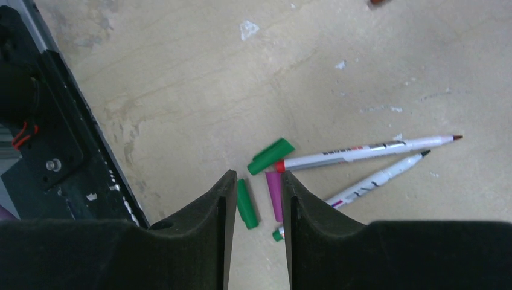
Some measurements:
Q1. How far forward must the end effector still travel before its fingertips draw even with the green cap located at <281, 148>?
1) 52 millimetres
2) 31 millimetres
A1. 1

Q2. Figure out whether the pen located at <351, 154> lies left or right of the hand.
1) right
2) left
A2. 1

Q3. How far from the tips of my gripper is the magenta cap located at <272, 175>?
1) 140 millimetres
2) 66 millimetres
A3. 2

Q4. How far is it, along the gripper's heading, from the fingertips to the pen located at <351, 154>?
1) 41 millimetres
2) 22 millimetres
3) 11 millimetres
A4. 1

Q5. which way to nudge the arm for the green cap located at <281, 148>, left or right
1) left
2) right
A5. 2

